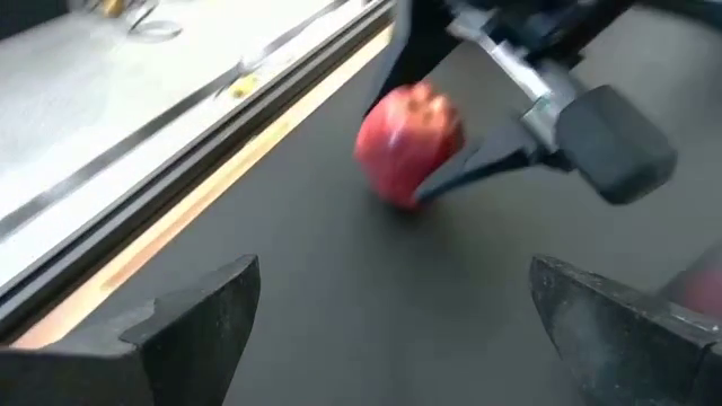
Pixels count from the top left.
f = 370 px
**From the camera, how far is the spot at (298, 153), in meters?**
0.276m, roughly.

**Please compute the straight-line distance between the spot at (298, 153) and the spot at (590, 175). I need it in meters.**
roughly 0.199m

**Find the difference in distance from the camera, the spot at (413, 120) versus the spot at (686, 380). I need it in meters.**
Just about 0.128m.

